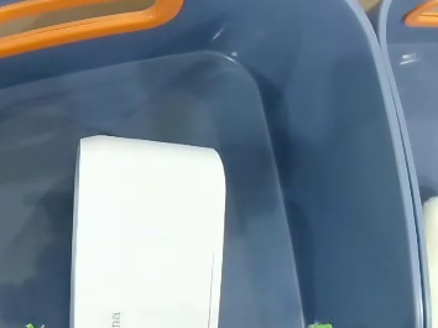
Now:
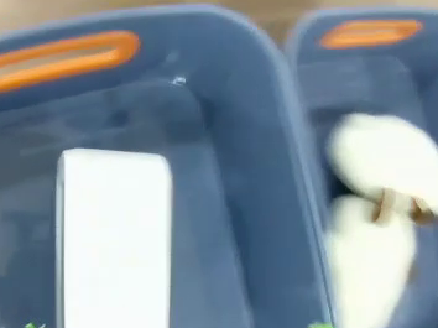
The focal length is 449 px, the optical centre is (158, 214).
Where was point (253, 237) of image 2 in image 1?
[320, 255]
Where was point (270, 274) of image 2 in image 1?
[340, 303]
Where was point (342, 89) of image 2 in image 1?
[419, 79]
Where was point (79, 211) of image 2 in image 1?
[97, 220]
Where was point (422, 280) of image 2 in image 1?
out of view
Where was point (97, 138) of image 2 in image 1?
[127, 124]
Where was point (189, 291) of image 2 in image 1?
[237, 319]
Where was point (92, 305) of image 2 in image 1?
out of view
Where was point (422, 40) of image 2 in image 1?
out of view
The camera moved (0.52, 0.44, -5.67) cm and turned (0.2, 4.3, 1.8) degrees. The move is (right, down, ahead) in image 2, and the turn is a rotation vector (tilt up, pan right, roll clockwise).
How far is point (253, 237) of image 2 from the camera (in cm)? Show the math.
In image 1: (320, 255)
Lens distortion: too large to triangulate
Depth by eye ≈ 26.5 cm
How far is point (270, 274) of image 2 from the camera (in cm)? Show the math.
In image 1: (340, 303)
Lens distortion: too large to triangulate
Depth by eye ≈ 25.6 cm
